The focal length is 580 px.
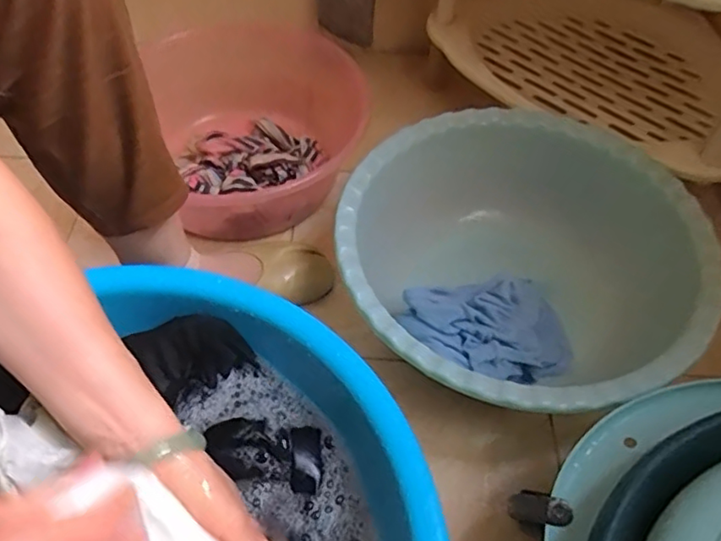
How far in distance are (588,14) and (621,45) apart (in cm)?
7.9

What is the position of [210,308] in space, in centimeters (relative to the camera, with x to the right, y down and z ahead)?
(-13.4, 3.5, 51.5)

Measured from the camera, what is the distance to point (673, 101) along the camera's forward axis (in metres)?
0.838

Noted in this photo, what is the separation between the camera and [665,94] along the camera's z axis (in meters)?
0.849

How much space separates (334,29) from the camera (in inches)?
37.14

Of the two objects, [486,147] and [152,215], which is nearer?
[152,215]

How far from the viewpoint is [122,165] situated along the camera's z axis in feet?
1.509

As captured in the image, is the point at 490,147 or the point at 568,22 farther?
the point at 568,22

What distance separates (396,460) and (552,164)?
436 mm

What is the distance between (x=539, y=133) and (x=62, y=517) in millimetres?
642

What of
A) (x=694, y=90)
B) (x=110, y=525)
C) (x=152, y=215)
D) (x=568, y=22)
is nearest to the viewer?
(x=110, y=525)

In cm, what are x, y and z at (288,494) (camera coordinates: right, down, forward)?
(-6.0, 18.8, 48.5)

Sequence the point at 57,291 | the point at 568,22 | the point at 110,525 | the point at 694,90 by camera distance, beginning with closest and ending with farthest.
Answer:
1. the point at 110,525
2. the point at 57,291
3. the point at 694,90
4. the point at 568,22

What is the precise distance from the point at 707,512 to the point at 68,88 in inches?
19.66

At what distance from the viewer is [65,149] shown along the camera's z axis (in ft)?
1.369

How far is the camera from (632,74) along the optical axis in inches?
34.23

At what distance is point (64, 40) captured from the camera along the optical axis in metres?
0.356

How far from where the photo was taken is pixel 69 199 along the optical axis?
457 mm

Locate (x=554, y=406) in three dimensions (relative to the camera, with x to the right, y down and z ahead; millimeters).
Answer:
(164, 115, 510)

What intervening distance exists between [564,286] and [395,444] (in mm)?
351

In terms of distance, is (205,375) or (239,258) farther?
(239,258)

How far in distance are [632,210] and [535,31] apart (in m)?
0.397

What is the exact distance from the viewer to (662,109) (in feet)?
2.705
